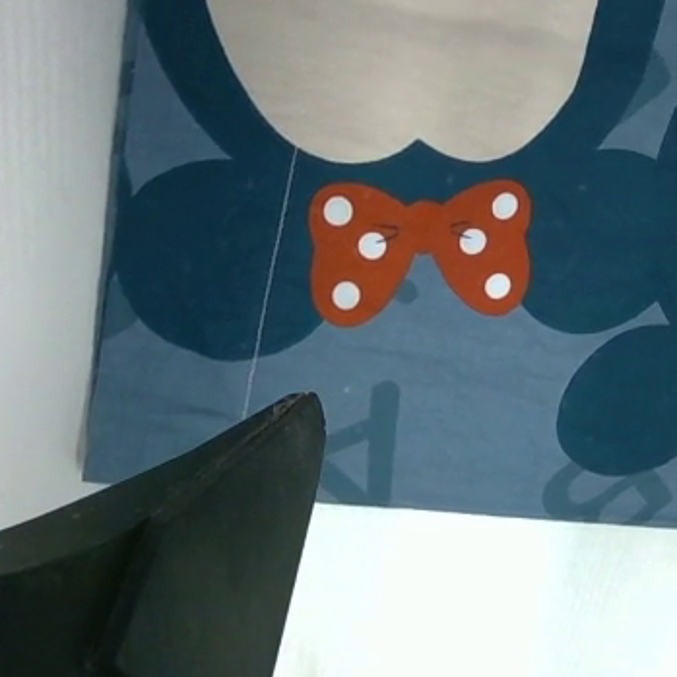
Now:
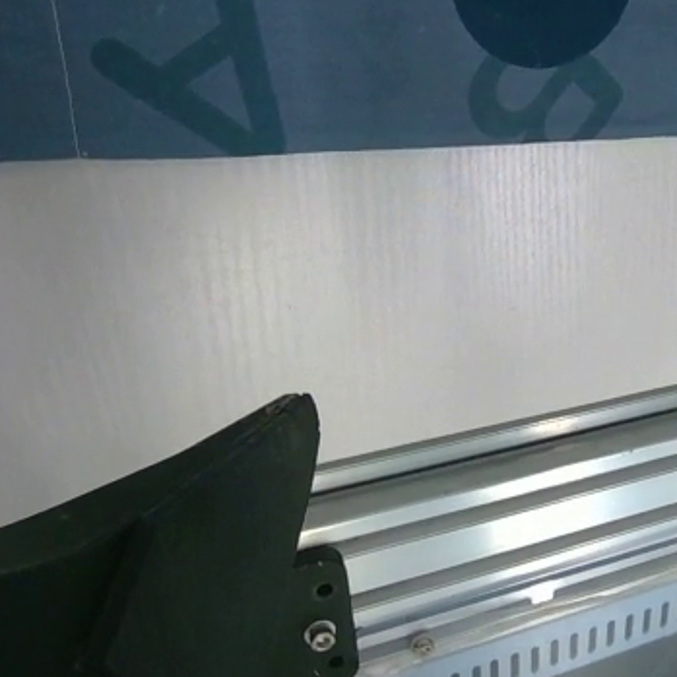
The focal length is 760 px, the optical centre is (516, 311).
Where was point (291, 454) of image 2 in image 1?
on the gripper
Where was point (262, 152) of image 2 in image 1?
[369, 504]
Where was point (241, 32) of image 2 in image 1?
[382, 426]
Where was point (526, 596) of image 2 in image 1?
out of view
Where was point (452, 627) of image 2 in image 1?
out of view
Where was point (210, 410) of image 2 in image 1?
hidden
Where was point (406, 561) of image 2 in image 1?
out of view
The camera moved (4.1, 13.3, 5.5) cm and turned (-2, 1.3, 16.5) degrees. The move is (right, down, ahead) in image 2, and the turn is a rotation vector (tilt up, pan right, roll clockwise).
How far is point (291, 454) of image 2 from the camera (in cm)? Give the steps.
In image 1: it moves with the camera, so can't triangulate
Depth by eye ≈ 13.3 cm
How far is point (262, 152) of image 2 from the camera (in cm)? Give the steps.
In image 1: (369, 504)
Lens distortion: small
With the camera's turn undone = (369, 504) rotated by (2, -1.3, -16.5) degrees = (410, 513)
Shift in y = 513 - 152 = 361 px
Pixels from centre = 513 - 311 = 202 px
Depth = (focal length * move down - pixels from centre * move ahead) / shift = (760 * 13.3 - 202 * 5.5) / 361 = (10108 - 1111) / 361 = 8997 / 361 = 24.9 cm
